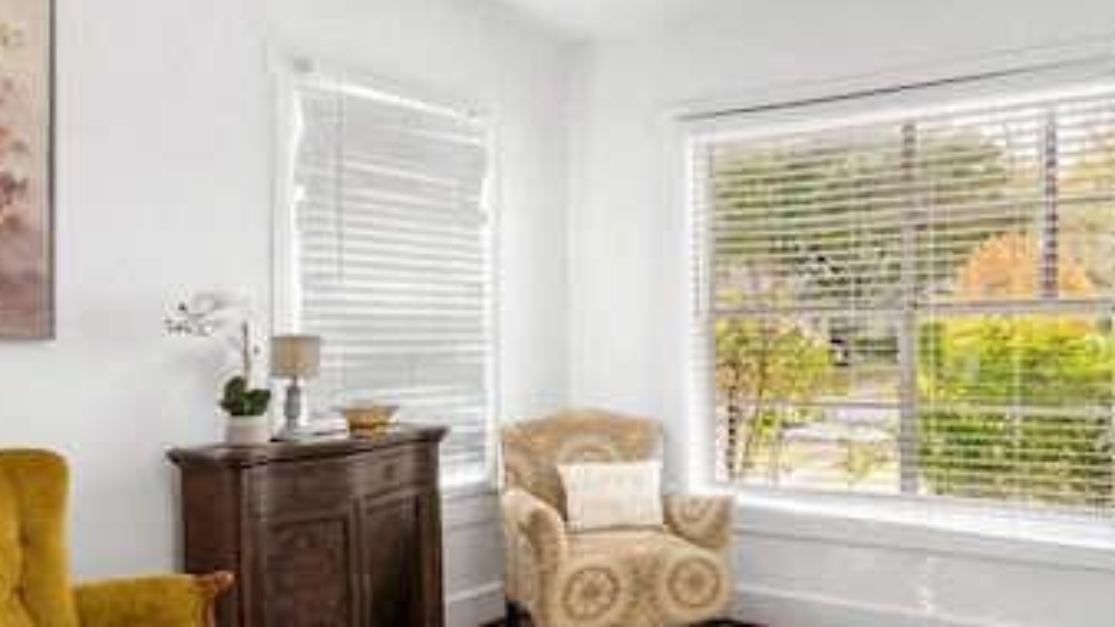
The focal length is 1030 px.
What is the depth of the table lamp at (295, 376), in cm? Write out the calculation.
Endpoints: (295, 333), (295, 440)
Real span ~ 36.0 cm
Span in the image = 440 - 333 = 107 px
Depth = focal length * real span / span in the image = 1030 * 36.0 / 107 = 346.5 cm
